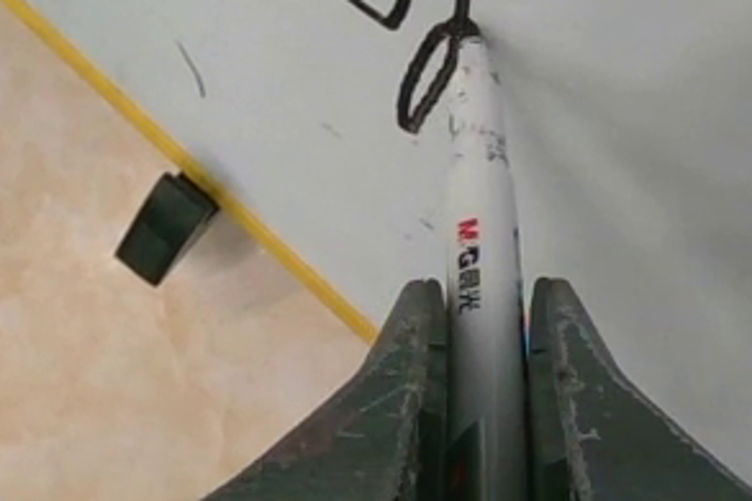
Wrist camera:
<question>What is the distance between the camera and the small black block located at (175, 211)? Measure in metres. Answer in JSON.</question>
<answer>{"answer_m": 0.248}</answer>
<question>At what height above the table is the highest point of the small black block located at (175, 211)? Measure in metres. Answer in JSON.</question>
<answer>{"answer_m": 0.044}</answer>
